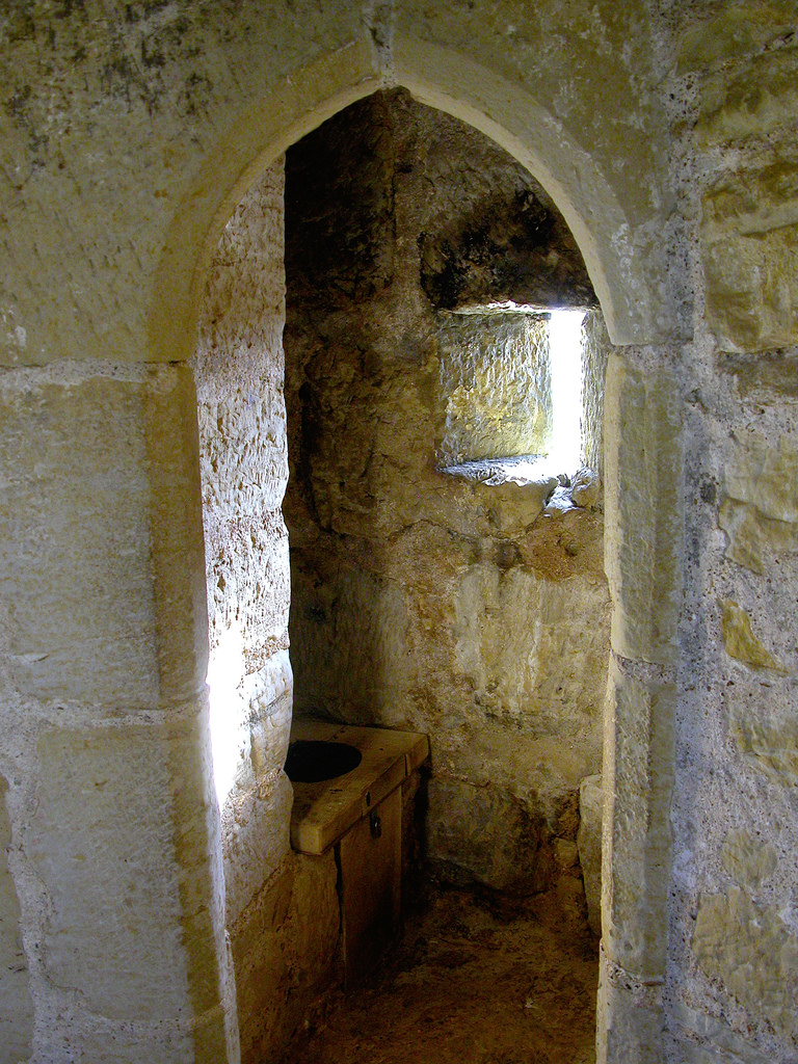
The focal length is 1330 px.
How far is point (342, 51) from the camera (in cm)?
195.9
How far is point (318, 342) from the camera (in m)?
3.230
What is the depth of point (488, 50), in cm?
192.6
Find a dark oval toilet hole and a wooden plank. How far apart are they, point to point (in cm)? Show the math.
Dark oval toilet hole: pixel (319, 760), depth ≈ 316.3 cm
Wooden plank: pixel (370, 887), depth ≈ 315.6 cm
Difference in the image plane ≈ 32.6 cm
Depth difference = 316.3 − 315.6 = 0.7 cm
Total distance = √(difference in the image plane² + depth difference²) = √(32.6² + 0.7²) = 32.6 cm
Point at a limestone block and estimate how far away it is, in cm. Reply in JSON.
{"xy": [177, 531], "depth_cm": 209.3}
